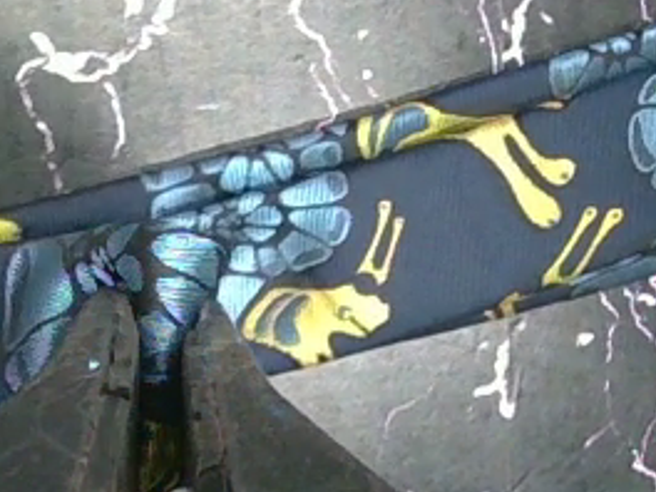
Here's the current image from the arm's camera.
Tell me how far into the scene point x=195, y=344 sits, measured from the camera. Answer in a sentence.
It's roughly 0.123m from the lens.
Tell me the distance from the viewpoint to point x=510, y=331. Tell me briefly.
Roughly 0.222m.
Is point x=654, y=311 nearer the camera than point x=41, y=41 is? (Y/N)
N
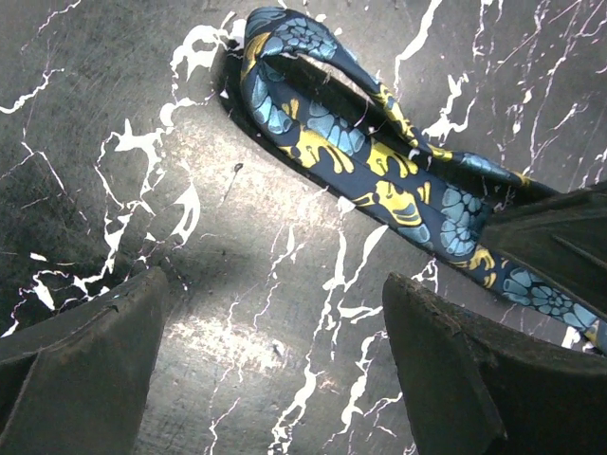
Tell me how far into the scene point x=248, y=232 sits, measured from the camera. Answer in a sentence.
It's roughly 0.202m from the lens.
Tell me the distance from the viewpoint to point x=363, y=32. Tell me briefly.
Roughly 0.220m.
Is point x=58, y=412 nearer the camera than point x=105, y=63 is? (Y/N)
Y
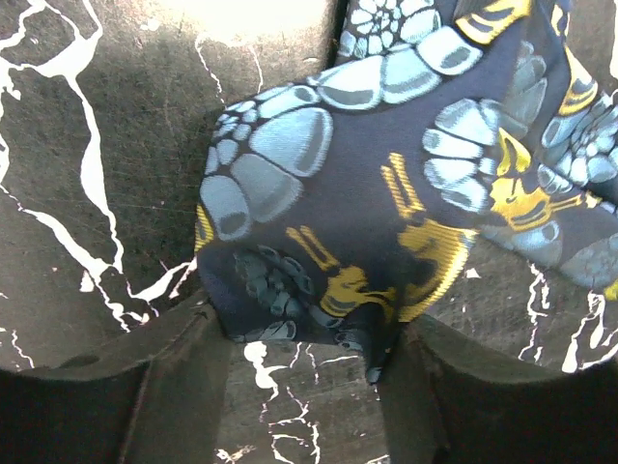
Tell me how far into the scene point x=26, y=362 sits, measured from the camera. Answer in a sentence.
It's roughly 0.142m from the lens.
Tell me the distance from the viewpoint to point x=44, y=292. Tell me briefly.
Roughly 0.134m.
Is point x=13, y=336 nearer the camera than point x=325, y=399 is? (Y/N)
Y
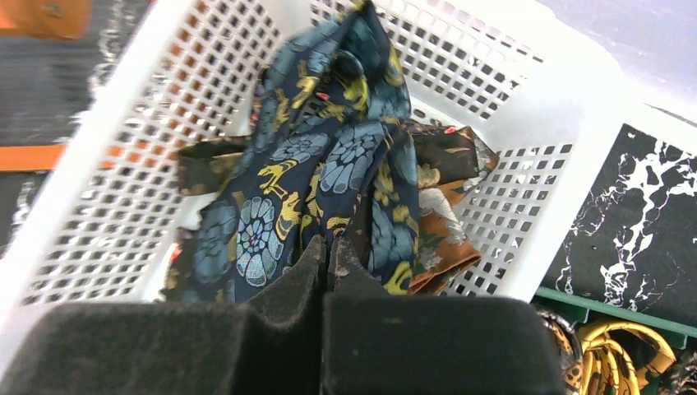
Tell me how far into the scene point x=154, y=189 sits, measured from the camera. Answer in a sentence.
It's roughly 0.259m from the lens.
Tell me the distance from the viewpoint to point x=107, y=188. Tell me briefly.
Roughly 0.225m.
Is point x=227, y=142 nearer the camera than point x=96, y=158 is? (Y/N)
N
